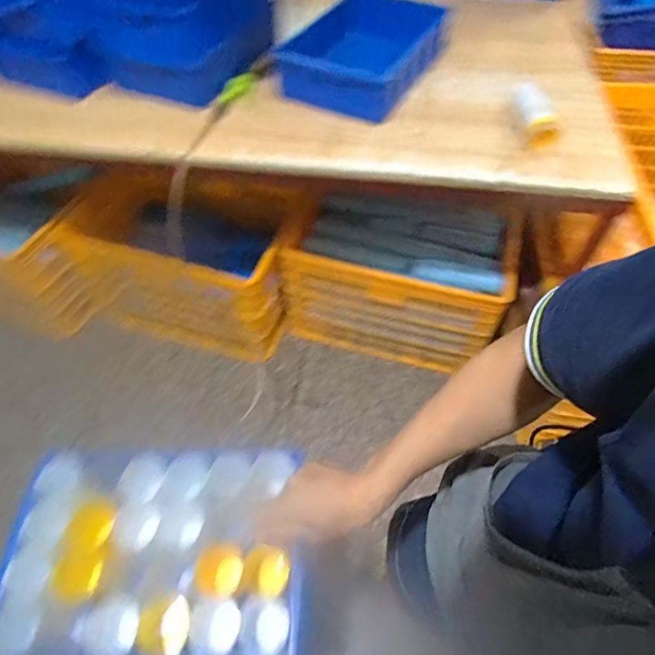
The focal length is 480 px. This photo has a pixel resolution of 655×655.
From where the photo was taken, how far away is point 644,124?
1.199 metres

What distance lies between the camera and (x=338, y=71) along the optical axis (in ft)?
3.280

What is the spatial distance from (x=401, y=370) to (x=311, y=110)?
811 mm

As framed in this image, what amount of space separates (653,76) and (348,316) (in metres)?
0.998

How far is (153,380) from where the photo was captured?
5.286 feet

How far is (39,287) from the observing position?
4.978 feet

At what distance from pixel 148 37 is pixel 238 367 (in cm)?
94.2

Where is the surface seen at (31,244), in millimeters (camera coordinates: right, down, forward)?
(-909, -253, 1472)

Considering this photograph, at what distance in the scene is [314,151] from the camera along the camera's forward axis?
98.7 centimetres

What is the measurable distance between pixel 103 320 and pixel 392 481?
4.591ft

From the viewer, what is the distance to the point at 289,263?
1328 millimetres

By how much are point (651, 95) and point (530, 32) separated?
1.065 ft

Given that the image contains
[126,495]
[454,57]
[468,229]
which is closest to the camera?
[126,495]

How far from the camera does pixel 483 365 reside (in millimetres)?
409

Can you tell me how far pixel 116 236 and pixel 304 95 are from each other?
931mm

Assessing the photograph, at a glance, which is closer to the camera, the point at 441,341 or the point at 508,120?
the point at 508,120

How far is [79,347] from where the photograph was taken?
155.2 centimetres

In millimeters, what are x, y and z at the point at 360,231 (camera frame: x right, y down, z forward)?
(101, -297, 1477)

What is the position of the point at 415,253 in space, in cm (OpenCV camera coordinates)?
(26.1, -22.0, 142.2)

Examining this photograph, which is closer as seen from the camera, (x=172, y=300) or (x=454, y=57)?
(x=454, y=57)

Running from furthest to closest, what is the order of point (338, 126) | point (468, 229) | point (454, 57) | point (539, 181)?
1. point (468, 229)
2. point (454, 57)
3. point (338, 126)
4. point (539, 181)

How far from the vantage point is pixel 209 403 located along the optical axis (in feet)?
5.351

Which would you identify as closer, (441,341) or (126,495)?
(126,495)
